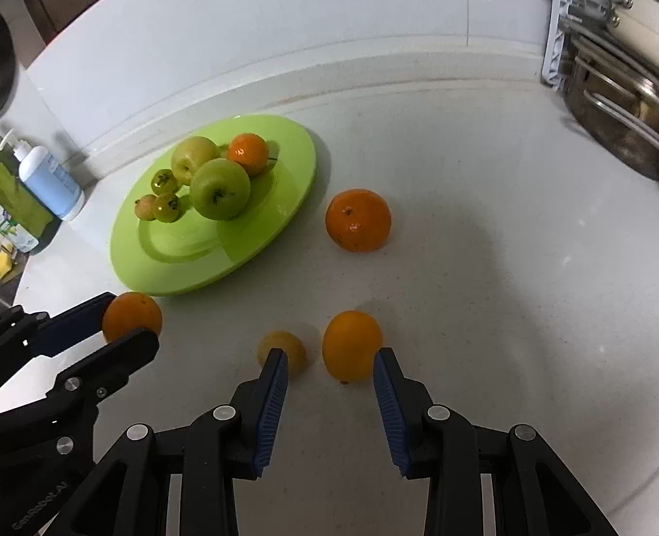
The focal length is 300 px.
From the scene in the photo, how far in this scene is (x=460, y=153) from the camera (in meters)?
0.239

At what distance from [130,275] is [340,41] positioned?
337 mm

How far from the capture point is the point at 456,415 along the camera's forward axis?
2.85 inches

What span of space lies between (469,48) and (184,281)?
41.3cm

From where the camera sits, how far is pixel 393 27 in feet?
0.880

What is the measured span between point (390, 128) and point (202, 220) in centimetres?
19.9

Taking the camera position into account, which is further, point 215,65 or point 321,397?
point 215,65

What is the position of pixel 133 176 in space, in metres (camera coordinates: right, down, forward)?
(-0.270, -0.128, 0.336)

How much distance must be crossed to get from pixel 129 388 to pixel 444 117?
0.385m

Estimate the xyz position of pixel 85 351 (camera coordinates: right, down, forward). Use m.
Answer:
(-0.233, 0.077, 0.207)

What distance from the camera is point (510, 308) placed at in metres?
0.165

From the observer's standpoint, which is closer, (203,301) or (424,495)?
(424,495)

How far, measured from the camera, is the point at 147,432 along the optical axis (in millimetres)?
63

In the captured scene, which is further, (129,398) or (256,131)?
(256,131)

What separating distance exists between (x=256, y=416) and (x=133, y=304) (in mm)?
87

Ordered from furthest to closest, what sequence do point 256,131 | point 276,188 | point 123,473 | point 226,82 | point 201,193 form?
point 226,82, point 256,131, point 276,188, point 201,193, point 123,473

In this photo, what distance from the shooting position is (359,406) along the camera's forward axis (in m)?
0.154

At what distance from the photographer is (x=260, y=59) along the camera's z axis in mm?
293

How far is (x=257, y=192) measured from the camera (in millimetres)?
247

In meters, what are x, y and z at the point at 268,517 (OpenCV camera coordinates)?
(-0.035, 0.143, 0.126)

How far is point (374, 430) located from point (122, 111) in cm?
46.8

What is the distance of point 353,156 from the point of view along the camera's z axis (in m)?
0.257

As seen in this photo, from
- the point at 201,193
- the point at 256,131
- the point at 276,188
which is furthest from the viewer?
the point at 256,131
